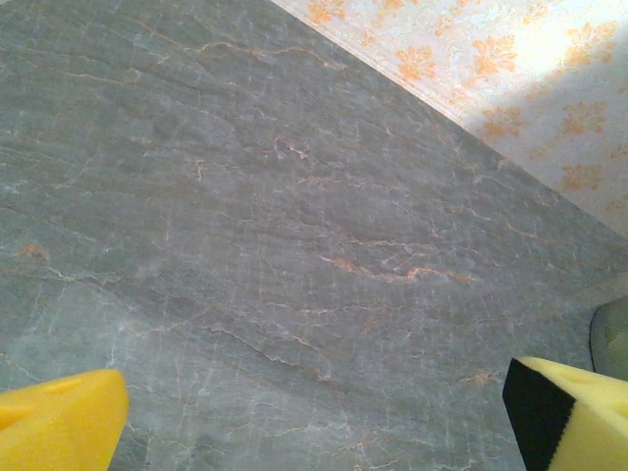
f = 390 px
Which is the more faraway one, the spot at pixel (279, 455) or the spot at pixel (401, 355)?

spot at pixel (401, 355)

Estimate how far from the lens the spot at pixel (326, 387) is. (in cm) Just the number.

29.5

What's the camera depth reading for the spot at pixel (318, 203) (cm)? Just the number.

37.7

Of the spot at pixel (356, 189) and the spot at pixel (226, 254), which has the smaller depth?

spot at pixel (226, 254)

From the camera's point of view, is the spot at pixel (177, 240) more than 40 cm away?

no

